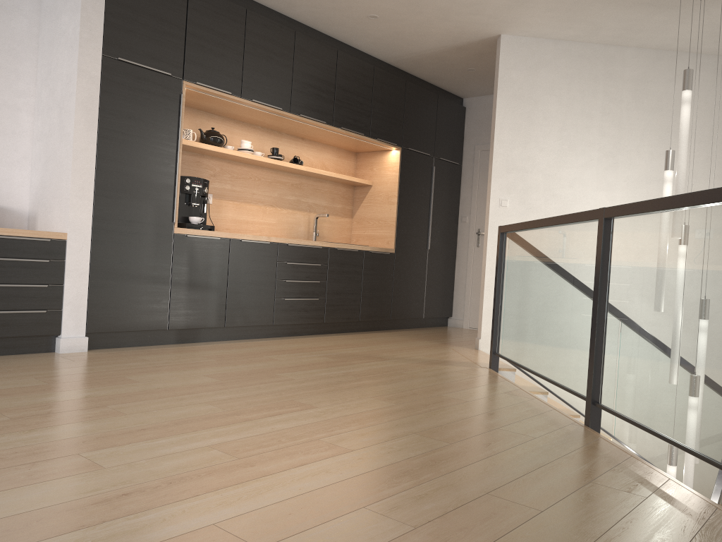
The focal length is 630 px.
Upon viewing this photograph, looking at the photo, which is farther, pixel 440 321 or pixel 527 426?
pixel 440 321

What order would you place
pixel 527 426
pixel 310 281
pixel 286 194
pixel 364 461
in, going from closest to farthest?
pixel 364 461, pixel 527 426, pixel 310 281, pixel 286 194

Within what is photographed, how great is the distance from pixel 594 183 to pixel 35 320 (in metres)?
4.44

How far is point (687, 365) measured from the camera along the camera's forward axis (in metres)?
2.19

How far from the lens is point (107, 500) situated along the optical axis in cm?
168

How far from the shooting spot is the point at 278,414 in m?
2.72

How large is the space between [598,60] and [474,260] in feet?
8.53

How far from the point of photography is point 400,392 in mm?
3351

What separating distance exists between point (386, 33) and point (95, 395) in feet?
13.1

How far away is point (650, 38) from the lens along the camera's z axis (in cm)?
521

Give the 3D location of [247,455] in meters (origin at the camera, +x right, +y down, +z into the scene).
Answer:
(-0.39, 0.63, 2.13)

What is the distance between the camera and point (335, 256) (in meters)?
5.77

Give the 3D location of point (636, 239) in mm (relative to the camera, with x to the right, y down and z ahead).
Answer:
(1137, -130, 2582)

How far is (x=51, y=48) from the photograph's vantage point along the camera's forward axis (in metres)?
4.12

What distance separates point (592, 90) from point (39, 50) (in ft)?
14.2

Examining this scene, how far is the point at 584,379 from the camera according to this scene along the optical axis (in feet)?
9.74

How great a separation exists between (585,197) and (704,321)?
137 inches

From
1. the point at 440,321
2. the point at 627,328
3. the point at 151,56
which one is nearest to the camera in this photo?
the point at 627,328

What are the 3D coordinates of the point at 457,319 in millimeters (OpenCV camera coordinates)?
(1131, 568, 7349)

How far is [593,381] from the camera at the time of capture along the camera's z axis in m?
2.84

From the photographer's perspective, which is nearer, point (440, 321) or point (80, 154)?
point (80, 154)

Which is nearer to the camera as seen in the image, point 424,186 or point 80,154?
point 80,154

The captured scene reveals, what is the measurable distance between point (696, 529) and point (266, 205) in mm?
4717
